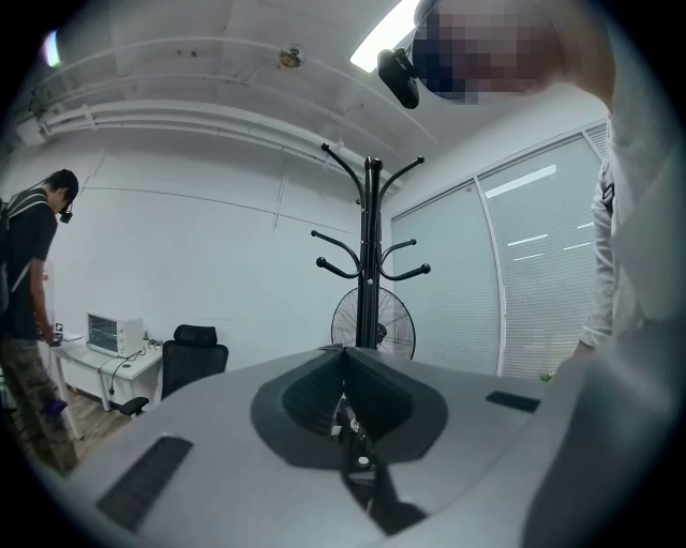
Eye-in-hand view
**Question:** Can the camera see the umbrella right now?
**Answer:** no

